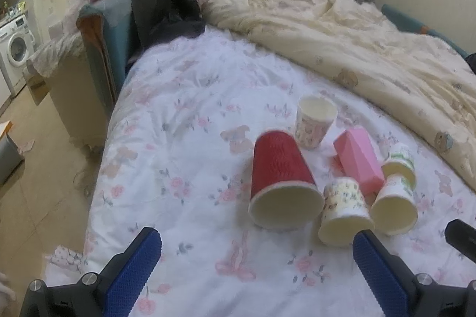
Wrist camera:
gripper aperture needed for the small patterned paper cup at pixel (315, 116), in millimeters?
My estimate is 56mm.
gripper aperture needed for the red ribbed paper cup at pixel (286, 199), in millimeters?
My estimate is 73mm.
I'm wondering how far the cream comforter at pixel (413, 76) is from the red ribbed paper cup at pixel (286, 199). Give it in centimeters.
Looks like 64cm.
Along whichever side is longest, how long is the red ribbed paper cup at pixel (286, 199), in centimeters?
close to 12cm
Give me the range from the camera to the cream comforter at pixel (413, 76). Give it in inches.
It's roughly 22in from the lens.
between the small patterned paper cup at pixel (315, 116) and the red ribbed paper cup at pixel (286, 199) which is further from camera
I'd go with the small patterned paper cup.
